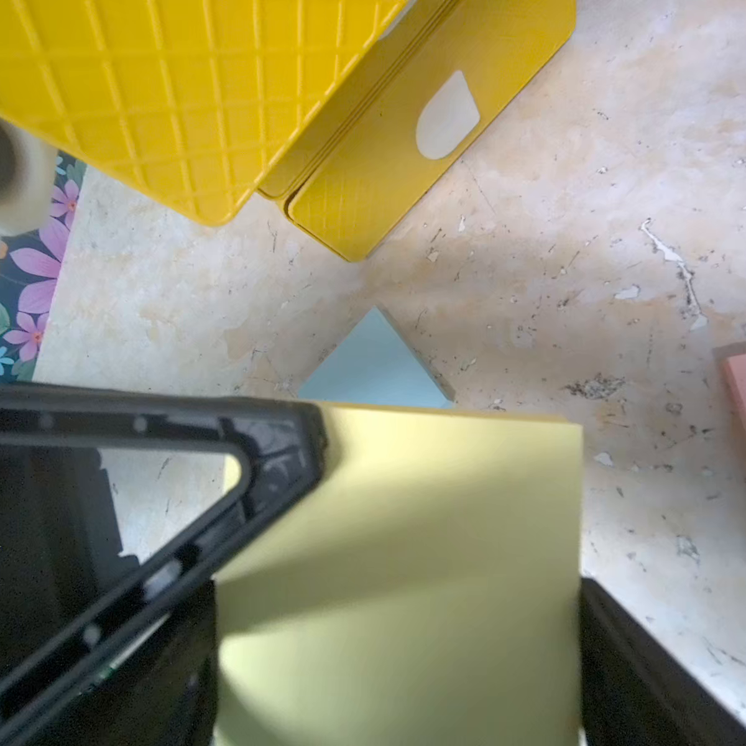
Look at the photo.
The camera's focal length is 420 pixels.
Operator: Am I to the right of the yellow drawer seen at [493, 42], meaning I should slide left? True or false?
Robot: false
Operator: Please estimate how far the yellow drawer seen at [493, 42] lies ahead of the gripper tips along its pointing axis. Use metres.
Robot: 0.194 m or so.
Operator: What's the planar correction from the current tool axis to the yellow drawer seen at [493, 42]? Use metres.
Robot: The gripper should go 0.052 m right and 0.129 m up.
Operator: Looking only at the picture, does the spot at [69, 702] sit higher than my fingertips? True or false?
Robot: False.
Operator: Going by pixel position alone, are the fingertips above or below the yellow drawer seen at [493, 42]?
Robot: The fingertips appear below the yellow drawer seen at [493, 42] in the picture.
